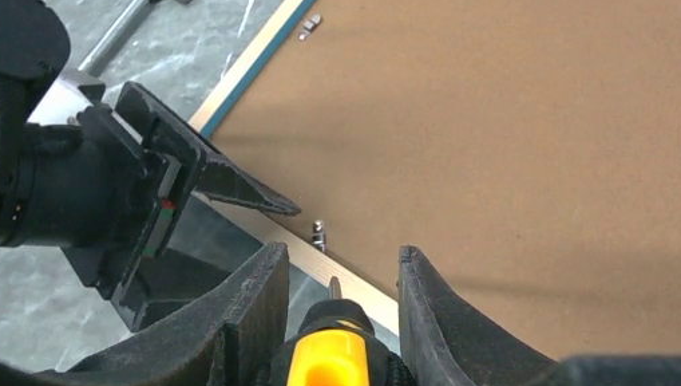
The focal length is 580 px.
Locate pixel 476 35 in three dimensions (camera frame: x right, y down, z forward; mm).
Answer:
(89, -103, 373)

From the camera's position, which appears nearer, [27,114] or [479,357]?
[479,357]

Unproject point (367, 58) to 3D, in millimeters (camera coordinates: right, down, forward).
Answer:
(19, -92, 396)

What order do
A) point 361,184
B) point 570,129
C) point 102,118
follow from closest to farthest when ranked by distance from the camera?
point 102,118
point 570,129
point 361,184

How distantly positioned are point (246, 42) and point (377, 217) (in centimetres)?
19.7

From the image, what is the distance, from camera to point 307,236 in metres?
0.36

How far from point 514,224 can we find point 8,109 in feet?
0.80

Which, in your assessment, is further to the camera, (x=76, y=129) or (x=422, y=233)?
(x=422, y=233)

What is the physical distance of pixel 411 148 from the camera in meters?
0.36

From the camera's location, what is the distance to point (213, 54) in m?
0.46

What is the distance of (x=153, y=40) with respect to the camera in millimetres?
493

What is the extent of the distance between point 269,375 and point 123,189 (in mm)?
214

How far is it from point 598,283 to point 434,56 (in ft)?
0.58

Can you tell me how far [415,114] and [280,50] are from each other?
0.12 meters

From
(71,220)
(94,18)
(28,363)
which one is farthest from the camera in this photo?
(94,18)

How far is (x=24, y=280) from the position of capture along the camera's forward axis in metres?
0.43

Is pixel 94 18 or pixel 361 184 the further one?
pixel 94 18

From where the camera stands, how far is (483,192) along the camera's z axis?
1.080ft

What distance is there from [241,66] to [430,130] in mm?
158

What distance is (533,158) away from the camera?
327 mm

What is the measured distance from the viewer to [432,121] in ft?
1.18

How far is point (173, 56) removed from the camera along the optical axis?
0.48 metres

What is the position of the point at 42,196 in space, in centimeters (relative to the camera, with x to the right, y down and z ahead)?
(-13.3, 0.1, 26.4)
